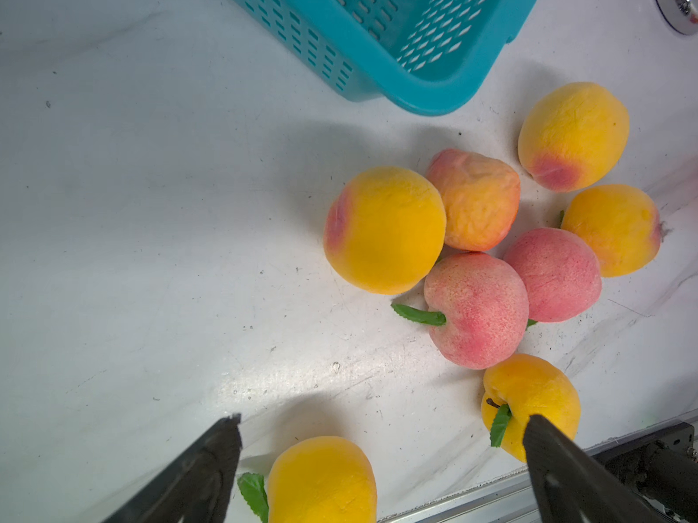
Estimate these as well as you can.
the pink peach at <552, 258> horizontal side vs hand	right
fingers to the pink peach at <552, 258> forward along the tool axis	14.7 cm
